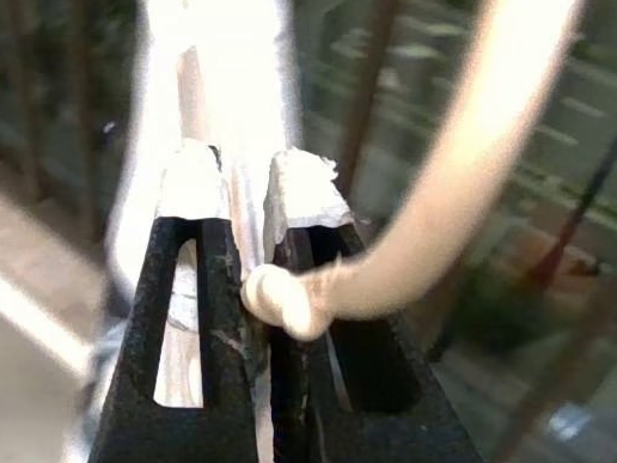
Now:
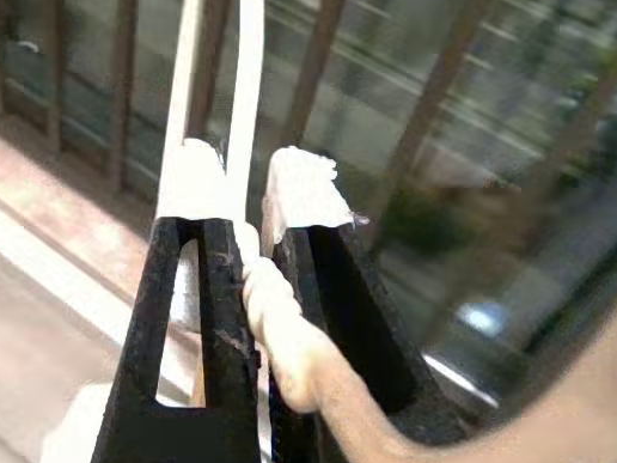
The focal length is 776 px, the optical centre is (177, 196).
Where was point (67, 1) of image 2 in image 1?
[113, 80]
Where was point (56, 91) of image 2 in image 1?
[91, 171]
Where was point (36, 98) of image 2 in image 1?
[72, 178]
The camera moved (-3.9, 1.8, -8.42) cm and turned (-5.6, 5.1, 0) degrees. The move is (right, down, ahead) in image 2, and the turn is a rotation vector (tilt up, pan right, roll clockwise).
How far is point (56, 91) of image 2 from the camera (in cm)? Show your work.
Same point in image 1: (91, 171)
Lens distortion: small
Corrected for the turn = (91, 171) rotated by (5.6, -5.1, 0) degrees = (19, 94)
Disparity in x = 19 - 56 = -37 px
Pixels from centre = 19 - 177 = -158 px
Depth = (focal length * move right - pixels from centre * move ahead) / disparity = (776 * (-3.9) - (-158) * (-8.42)) / (-37) = (-3026.4 - 1330.36) / (-37) = -4356.76 / (-37) = 117.8 cm
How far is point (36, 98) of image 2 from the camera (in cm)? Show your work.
Same point in image 1: (72, 178)
Lens distortion: small
Corrected for the turn = (72, 178) rotated by (5.6, -5.1, 0) degrees = (0, 101)
Disparity in x = 0 - 36 = -36 px
Pixels from centre = 0 - 177 = -177 px
Depth = (focal length * move right - pixels from centre * move ahead) / disparity = (776 * (-3.9) - (-177) * (-8.42)) / (-36) = (-3026.4 - 1490.34) / (-36) = -4516.74 / (-36) = 125.5 cm
